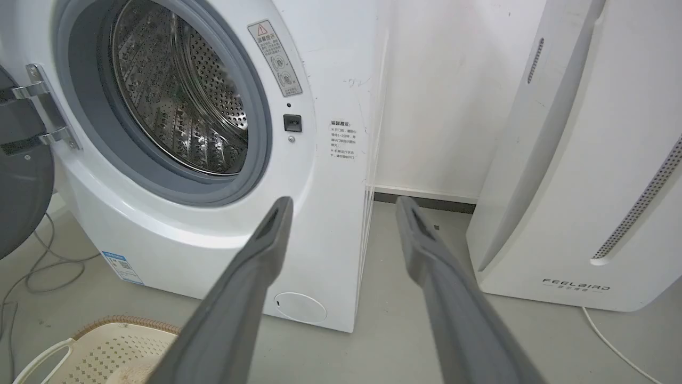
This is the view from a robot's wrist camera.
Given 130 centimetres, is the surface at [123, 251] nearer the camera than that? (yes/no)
yes
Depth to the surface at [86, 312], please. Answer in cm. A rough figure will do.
62 centimetres
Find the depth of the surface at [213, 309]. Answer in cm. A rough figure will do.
6 centimetres
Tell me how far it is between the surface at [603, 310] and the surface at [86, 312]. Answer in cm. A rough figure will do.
129 centimetres
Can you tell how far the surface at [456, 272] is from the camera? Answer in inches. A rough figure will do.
3 inches
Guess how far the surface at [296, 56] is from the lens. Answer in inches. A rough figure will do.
11 inches
